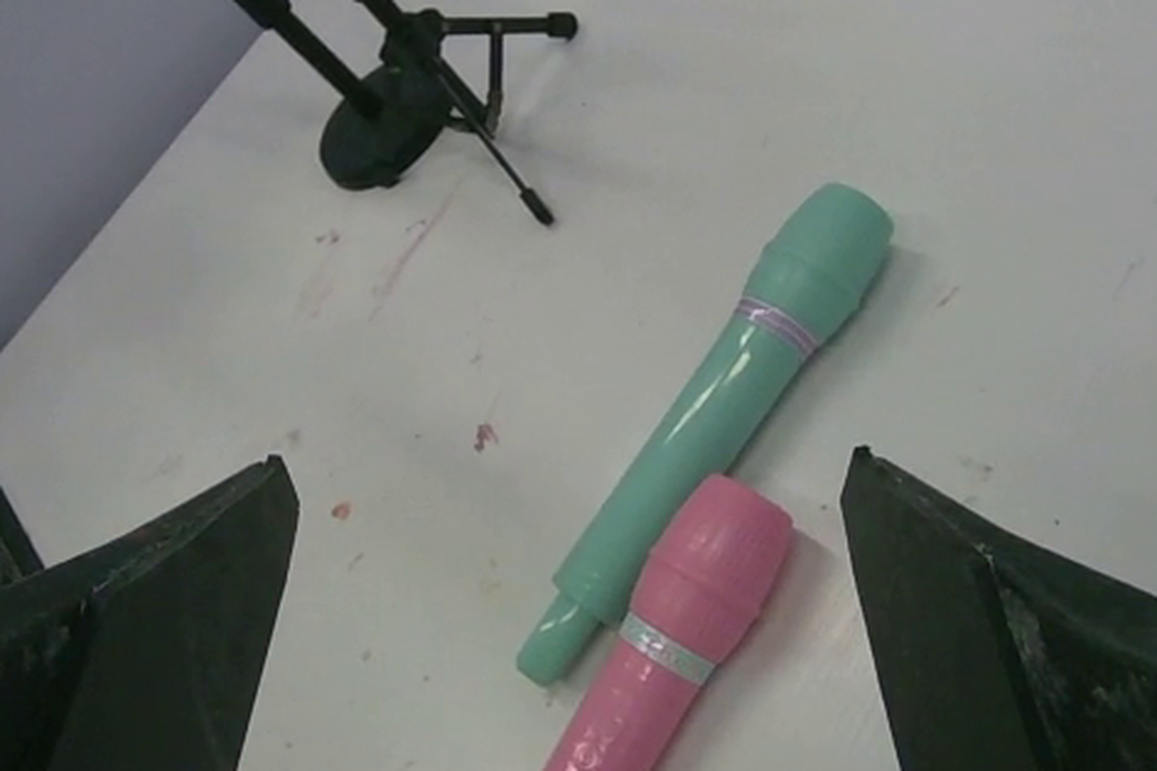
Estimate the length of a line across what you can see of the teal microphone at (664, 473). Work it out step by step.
True size ≈ 23.3 cm
Opposite edges: (519, 667), (870, 200)
Apparent size = sqrt((870 - 519)^2 + (667 - 200)^2) = 584 px
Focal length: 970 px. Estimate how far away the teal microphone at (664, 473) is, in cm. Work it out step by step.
Distance from the camera = focal length * true size / apparent size = 970 * 23.3 / 584 = 38.7 cm
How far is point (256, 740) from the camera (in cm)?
46.0
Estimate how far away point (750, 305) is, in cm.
39.2
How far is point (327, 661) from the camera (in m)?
0.462
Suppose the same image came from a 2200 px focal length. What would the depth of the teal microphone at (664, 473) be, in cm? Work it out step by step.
Distance from the camera = focal length * true size / apparent size = 2200 * 23.3 / 584 = 87.8 cm
